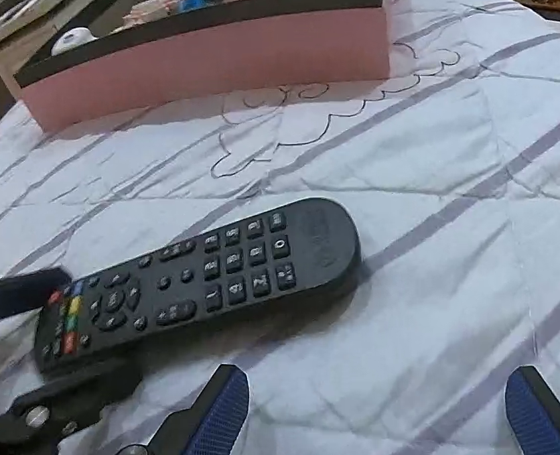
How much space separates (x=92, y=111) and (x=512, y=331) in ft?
0.99

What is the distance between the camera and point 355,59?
0.722ft

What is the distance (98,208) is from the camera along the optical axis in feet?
0.70

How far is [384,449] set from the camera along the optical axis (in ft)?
0.34

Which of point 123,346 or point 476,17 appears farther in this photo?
point 476,17

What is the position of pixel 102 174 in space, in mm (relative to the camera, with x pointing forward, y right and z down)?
(233, -109, -33)

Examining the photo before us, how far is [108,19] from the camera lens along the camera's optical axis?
0.37 meters

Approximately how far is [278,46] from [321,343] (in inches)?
6.66

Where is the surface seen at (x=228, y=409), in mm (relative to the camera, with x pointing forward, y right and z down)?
(102, -15, 47)

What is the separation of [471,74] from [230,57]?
0.14 m

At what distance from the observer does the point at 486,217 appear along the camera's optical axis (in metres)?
0.14

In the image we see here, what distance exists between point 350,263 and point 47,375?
135mm

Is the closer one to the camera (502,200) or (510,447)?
(510,447)

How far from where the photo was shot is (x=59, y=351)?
149 millimetres

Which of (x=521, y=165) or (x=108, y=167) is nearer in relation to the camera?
(x=521, y=165)

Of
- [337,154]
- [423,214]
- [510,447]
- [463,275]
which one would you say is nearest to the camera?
[510,447]

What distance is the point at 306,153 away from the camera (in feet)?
0.64

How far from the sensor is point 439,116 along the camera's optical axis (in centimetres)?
18.9

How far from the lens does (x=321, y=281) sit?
0.13 meters

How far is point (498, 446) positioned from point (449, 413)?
18 mm

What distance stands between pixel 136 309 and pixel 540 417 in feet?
0.45

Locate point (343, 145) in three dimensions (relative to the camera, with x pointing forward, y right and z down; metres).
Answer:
(0.191, 0.029, -0.039)

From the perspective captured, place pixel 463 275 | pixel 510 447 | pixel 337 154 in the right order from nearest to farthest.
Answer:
pixel 510 447
pixel 463 275
pixel 337 154
